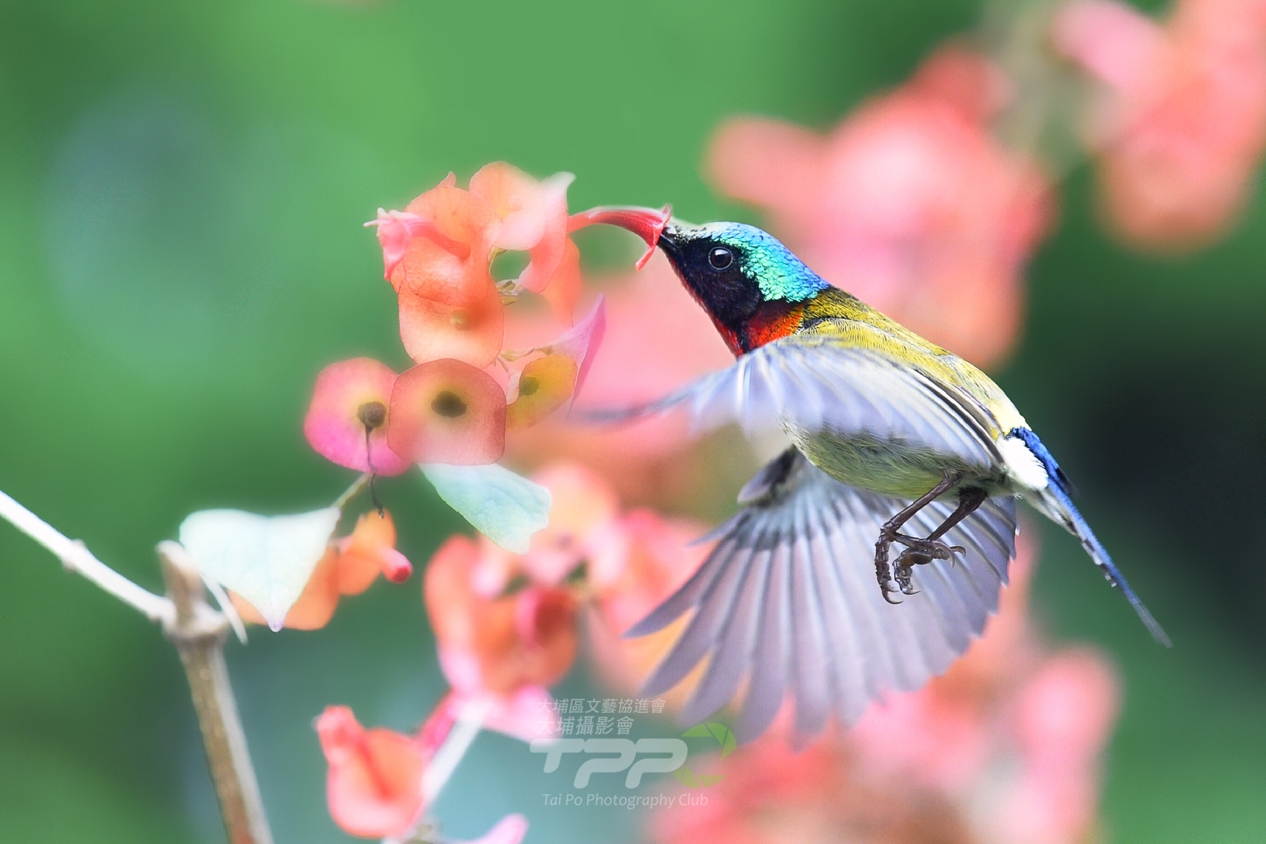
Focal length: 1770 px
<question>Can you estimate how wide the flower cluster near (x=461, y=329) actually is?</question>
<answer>4 centimeters wide.</answer>
